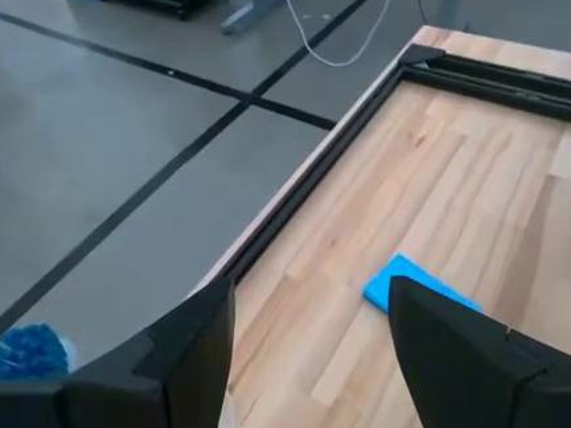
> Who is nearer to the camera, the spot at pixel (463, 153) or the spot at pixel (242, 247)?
the spot at pixel (242, 247)
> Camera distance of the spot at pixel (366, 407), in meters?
around 0.39 meters
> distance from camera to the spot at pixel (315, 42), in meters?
around 2.51 meters
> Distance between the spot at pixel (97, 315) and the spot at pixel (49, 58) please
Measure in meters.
around 1.98 meters
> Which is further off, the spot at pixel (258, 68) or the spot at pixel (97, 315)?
the spot at pixel (258, 68)
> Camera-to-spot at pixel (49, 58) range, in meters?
around 2.66 meters
